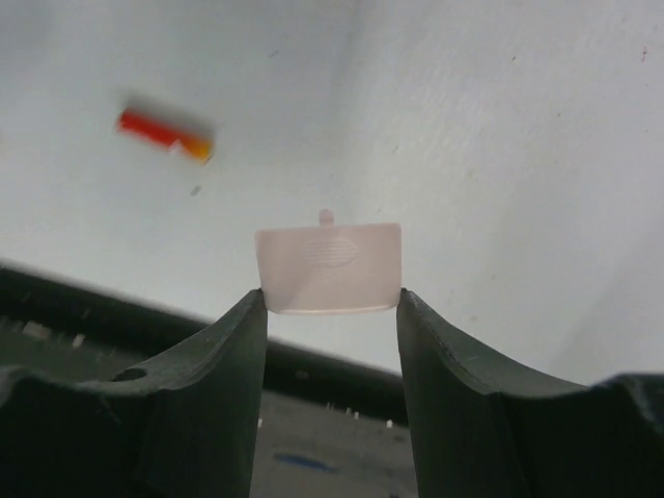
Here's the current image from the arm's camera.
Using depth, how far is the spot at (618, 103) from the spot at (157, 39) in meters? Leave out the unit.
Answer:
0.215
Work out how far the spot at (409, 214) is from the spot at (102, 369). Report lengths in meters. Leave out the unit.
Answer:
0.221
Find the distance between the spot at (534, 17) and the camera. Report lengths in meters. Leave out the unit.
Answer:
0.174
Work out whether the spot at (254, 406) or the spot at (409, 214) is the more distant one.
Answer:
spot at (409, 214)
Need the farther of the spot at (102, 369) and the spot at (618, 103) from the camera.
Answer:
spot at (102, 369)
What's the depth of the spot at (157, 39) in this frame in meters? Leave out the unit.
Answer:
0.179
